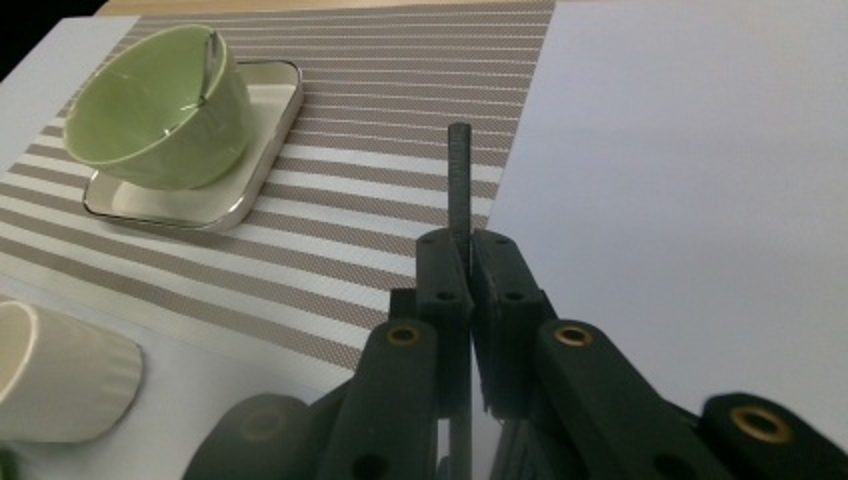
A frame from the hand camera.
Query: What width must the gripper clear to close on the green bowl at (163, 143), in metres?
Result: Approx. 0.111 metres
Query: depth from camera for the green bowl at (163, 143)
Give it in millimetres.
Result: Approx. 247 millimetres
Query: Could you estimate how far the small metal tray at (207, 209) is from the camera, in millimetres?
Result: Approx. 304 millimetres
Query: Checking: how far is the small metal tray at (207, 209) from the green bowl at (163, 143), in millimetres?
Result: Approx. 66 millimetres
